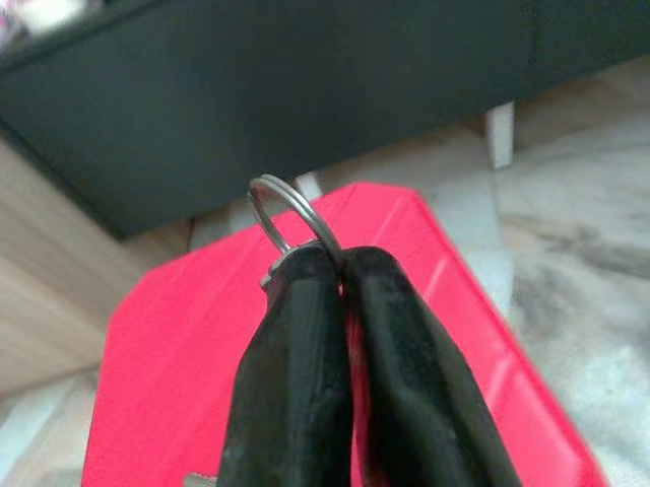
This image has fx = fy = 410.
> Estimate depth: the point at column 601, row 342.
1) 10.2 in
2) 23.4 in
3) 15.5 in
2)
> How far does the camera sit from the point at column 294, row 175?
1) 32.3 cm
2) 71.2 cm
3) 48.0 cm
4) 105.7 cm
2)
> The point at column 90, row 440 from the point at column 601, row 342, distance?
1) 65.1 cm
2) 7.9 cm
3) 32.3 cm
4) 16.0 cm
1)
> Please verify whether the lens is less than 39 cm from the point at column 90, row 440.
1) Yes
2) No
1)
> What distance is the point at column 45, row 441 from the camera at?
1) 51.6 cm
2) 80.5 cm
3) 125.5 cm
2)
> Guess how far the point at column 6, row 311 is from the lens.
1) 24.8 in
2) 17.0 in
1)
